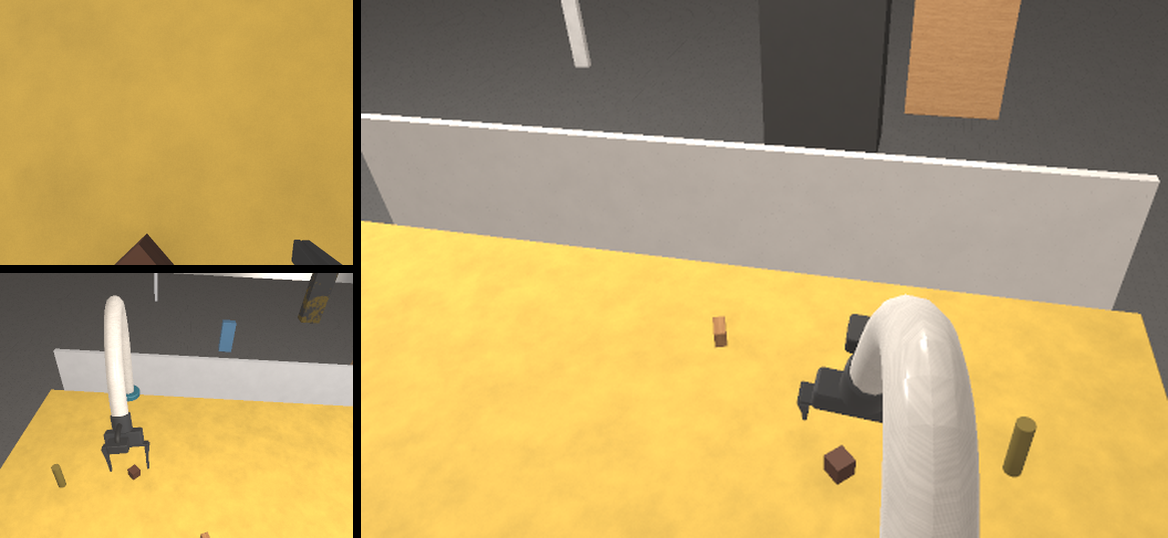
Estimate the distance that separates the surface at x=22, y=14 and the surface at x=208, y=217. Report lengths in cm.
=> 15.7
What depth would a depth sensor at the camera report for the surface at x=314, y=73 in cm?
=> 16.9
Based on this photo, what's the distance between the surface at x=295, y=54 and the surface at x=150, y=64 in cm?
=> 7.7
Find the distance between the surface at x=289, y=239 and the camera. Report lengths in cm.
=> 15.8
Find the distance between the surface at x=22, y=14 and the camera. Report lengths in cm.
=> 18.1
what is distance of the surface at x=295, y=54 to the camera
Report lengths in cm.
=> 17.1
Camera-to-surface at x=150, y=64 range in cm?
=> 17.3
